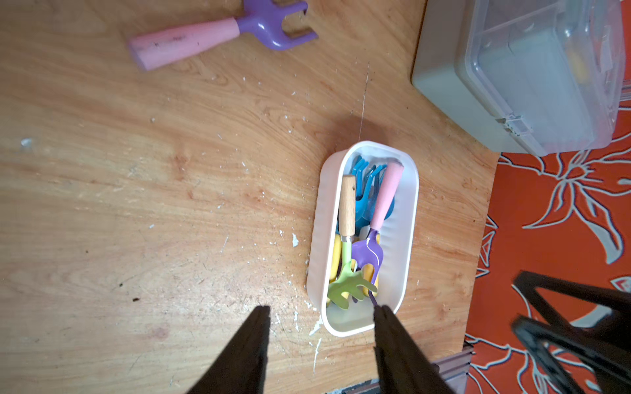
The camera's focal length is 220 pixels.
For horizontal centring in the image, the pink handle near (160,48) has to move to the right.
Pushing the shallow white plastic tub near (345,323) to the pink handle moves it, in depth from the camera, closer
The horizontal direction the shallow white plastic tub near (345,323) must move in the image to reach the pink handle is left.
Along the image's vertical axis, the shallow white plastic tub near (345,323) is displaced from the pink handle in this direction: down.
